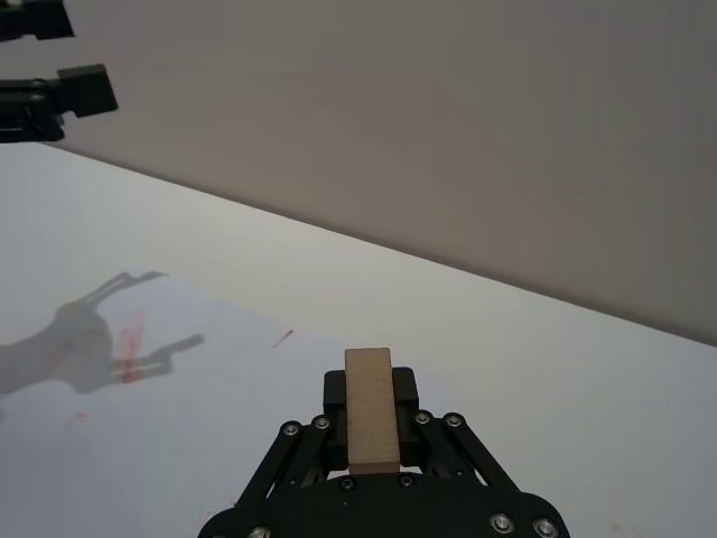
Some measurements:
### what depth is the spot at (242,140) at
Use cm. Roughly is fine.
44cm.

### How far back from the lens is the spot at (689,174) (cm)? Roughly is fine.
31cm.

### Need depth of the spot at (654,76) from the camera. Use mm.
283mm.

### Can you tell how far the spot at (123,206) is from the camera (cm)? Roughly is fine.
42cm.

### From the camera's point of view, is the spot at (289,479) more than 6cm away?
Yes.

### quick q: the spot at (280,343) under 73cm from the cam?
Yes.

